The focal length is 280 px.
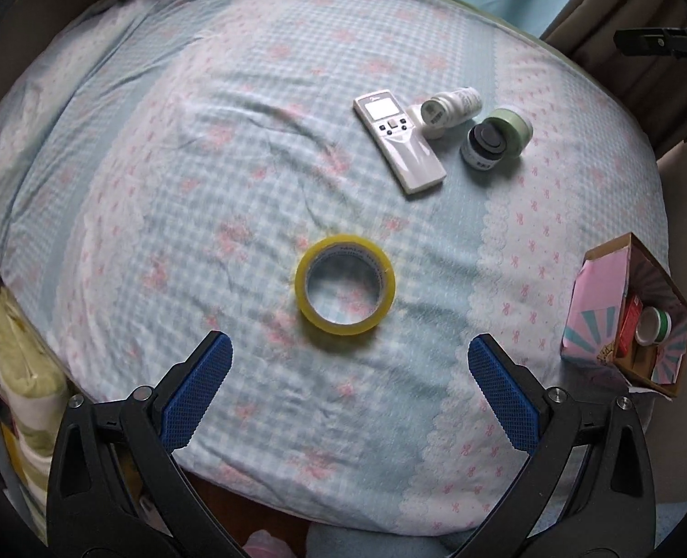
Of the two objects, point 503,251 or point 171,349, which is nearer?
point 171,349

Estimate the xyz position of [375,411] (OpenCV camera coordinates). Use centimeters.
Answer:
(3.2, 13.7, 26.3)

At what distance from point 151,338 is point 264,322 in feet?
0.465

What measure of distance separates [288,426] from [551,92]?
699mm

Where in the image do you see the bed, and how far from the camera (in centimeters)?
(168, 167), 29.0 centimeters

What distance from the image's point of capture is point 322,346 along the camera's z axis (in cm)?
26.9

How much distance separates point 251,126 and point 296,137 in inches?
2.56

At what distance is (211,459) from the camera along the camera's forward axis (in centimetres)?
24.7

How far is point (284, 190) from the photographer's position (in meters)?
0.294

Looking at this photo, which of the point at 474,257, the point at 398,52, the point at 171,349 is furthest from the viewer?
the point at 398,52

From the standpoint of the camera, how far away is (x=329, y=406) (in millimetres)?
261

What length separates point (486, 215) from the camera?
30.4 cm

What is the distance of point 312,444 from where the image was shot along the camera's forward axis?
0.841ft

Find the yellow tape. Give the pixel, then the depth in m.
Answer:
(345, 290), 0.280 m

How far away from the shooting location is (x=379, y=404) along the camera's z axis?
26.4 cm

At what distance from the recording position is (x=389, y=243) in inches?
11.46

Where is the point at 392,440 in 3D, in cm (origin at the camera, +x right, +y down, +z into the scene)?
(5.0, 17.2, 25.8)

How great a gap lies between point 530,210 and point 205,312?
16.42 inches

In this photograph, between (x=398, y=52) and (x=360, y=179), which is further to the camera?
(x=398, y=52)
